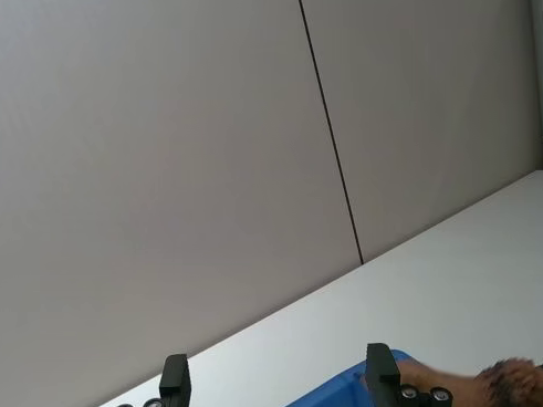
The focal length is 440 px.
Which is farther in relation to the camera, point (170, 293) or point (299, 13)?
point (299, 13)

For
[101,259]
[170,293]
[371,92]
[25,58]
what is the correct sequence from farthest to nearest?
1. [371,92]
2. [170,293]
3. [101,259]
4. [25,58]

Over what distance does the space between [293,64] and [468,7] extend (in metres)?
0.330

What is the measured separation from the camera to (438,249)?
25.06 inches

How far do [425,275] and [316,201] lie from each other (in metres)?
0.171

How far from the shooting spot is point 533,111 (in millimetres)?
804

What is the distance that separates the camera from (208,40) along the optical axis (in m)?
0.497

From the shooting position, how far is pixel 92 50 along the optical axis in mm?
439

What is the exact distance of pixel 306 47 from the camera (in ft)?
1.840

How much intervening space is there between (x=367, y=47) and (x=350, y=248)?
0.920 ft

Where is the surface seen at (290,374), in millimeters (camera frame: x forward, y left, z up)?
(452, -20, -179)

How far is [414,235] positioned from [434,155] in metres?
0.129

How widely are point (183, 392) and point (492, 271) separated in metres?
0.496

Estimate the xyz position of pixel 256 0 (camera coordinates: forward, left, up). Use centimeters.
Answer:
(52.0, 1.9, 24.0)

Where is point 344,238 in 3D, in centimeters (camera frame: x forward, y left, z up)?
(62.5, -10.3, -5.0)

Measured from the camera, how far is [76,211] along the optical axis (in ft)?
1.463

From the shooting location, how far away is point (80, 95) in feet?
1.434

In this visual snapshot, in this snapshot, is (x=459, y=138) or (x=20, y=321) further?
(x=459, y=138)

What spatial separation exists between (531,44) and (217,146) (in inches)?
23.97

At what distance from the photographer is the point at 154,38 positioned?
46.7cm

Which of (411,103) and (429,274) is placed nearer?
(429,274)

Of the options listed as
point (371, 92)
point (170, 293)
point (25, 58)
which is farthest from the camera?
point (371, 92)

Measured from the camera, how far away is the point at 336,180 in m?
0.607
